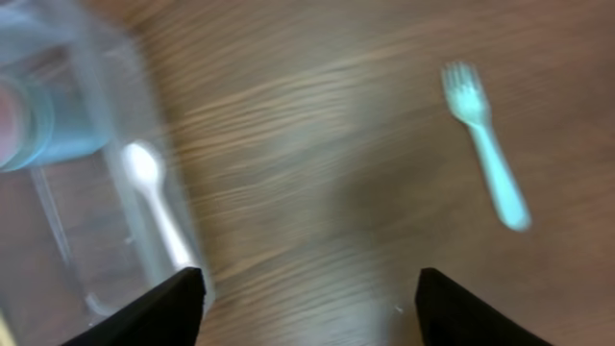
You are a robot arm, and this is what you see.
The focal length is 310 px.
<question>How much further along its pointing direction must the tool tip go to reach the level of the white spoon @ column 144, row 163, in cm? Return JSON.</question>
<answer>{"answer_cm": 22.8}</answer>
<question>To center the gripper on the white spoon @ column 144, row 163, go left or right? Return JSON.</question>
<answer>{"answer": "left"}</answer>
